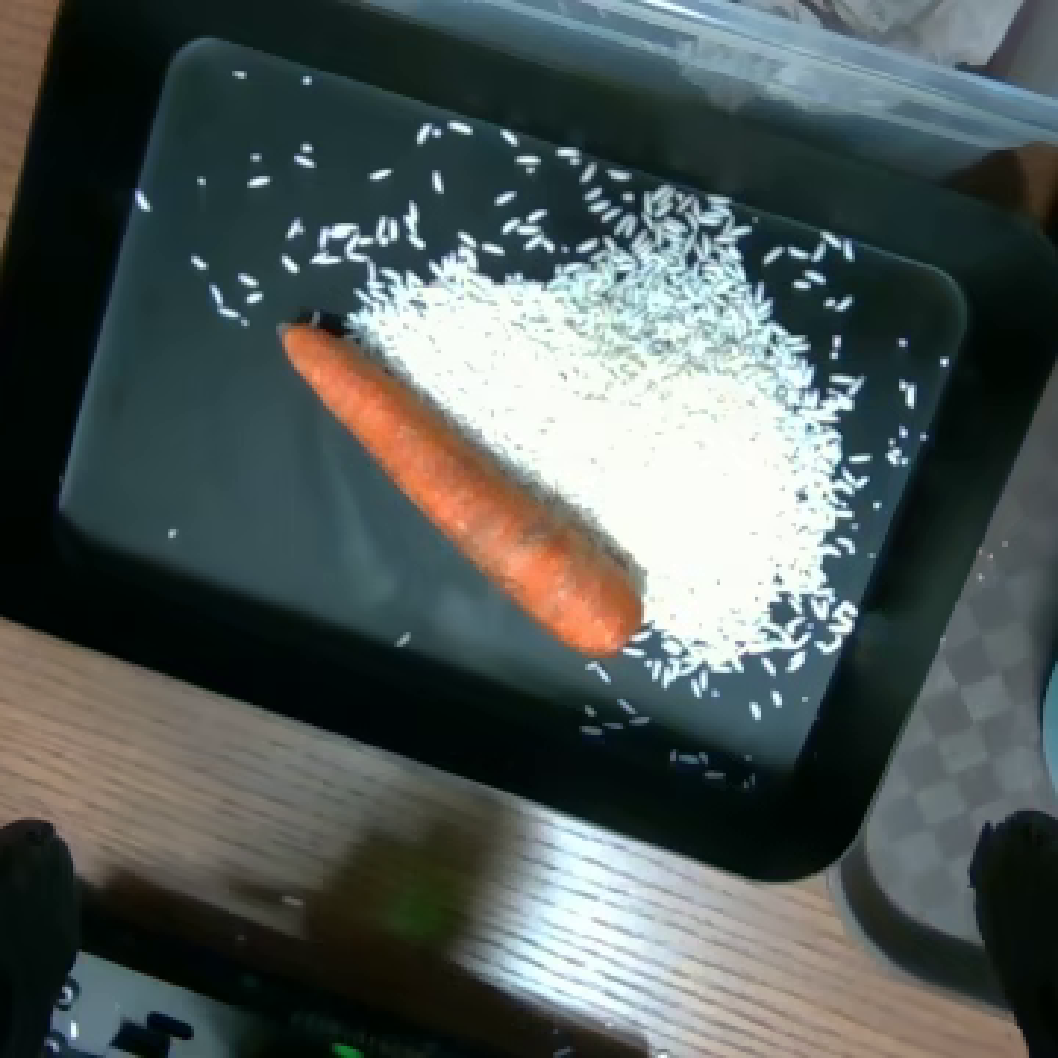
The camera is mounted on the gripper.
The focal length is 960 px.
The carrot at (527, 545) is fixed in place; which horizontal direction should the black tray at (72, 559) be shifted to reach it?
right

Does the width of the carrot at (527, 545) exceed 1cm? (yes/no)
yes

